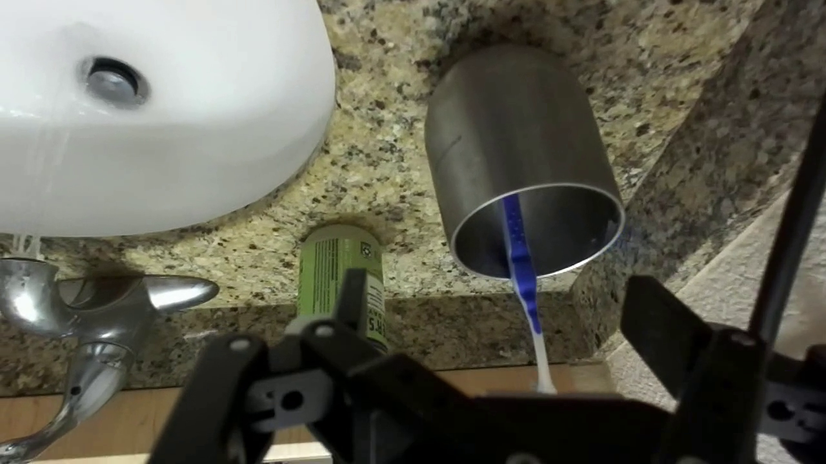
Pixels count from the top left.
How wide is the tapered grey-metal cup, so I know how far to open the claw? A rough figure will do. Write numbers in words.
nine centimetres

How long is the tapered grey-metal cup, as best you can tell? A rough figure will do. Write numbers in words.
thirteen centimetres

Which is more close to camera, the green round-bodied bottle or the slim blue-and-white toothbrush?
the slim blue-and-white toothbrush

